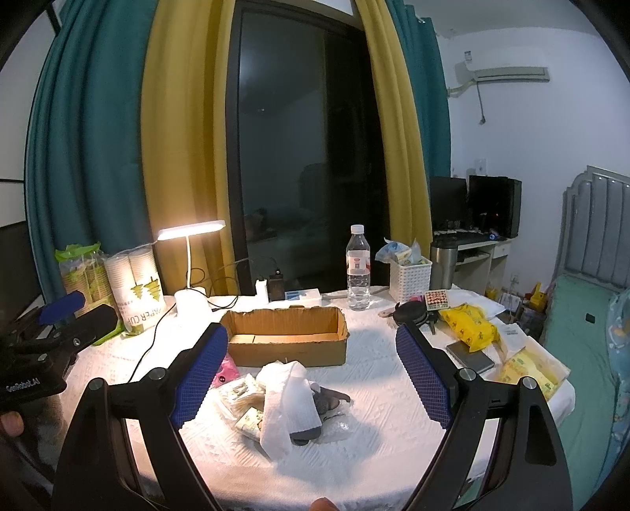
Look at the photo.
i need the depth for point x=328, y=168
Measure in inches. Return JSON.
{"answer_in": 46.2}
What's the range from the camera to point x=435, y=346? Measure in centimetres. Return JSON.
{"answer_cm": 44.3}
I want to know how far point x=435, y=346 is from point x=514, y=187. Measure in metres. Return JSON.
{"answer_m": 1.617}
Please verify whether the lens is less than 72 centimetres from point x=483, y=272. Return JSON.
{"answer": false}
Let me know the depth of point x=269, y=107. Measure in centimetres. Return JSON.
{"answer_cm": 94.6}
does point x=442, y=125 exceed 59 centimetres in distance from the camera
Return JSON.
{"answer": true}
